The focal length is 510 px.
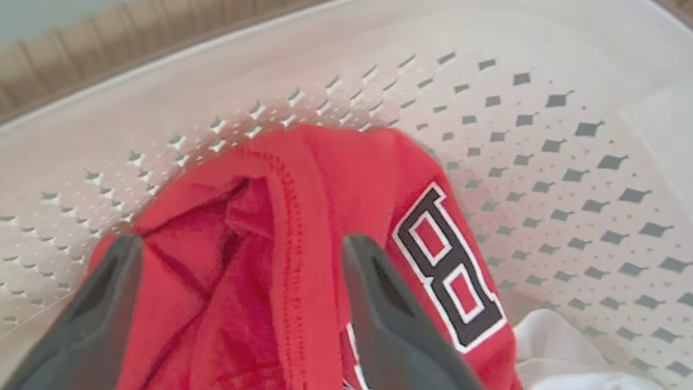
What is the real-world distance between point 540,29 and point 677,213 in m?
0.067

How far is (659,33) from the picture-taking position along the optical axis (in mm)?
145

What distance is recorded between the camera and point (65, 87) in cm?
10.2

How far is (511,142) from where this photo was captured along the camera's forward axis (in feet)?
0.623

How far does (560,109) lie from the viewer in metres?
0.172

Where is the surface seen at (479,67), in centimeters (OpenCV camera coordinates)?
(4.1, -4.0, 17.3)

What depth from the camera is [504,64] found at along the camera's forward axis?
170 mm

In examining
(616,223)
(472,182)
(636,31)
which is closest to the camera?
(636,31)

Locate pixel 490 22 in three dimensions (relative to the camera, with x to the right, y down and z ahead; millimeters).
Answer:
(41, -50, 158)

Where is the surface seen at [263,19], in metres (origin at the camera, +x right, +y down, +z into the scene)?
(-0.020, -0.043, 0.124)

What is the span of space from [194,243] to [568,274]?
14.0cm

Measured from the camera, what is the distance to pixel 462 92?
0.183m

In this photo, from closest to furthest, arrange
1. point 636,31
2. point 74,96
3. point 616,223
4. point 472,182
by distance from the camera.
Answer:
point 74,96, point 636,31, point 616,223, point 472,182

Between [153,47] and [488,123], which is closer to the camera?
[153,47]

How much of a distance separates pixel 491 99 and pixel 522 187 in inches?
1.46

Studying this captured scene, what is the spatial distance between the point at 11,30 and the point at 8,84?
16.2 cm

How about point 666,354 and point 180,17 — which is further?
point 666,354

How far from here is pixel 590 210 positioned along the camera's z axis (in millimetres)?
184

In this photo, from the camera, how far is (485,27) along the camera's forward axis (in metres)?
0.160

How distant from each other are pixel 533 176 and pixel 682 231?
0.046 metres

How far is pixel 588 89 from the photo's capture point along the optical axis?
0.534 feet

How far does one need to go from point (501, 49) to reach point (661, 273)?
87 millimetres
